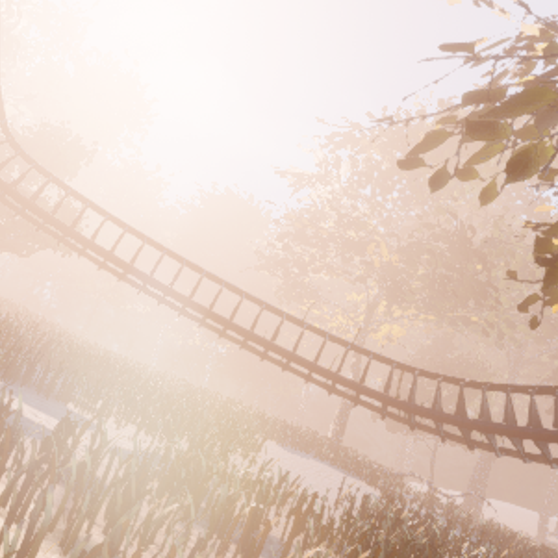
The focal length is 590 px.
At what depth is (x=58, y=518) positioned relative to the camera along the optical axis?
783 centimetres

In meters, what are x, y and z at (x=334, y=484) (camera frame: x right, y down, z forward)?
(2.24, 9.53, 29.46)

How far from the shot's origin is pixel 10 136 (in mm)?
19405

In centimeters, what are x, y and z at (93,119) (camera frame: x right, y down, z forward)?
(-1867, -1604, 5603)

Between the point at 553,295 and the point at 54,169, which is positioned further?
the point at 54,169

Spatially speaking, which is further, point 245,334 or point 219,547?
point 245,334

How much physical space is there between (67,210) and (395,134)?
21.7 metres

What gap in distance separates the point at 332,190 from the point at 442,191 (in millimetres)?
7177

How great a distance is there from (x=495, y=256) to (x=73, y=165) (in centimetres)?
2544

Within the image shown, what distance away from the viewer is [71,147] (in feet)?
108

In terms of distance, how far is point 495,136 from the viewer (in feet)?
25.5

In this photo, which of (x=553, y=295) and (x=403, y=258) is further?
(x=403, y=258)

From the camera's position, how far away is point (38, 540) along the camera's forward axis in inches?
230

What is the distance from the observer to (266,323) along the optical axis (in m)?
68.1

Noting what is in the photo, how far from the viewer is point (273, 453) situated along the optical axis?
31118mm

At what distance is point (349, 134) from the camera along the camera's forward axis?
42652 millimetres

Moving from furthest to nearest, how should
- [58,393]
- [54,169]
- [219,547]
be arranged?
[54,169] > [58,393] > [219,547]

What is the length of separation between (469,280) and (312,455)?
1384 centimetres

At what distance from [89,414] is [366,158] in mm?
31175

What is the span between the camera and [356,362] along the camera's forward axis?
4320cm

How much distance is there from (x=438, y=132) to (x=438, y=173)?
0.96 meters

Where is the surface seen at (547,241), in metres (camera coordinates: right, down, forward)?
(4.17, -0.65, 10.60)

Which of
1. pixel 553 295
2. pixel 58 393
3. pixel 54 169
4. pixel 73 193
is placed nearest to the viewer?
pixel 553 295
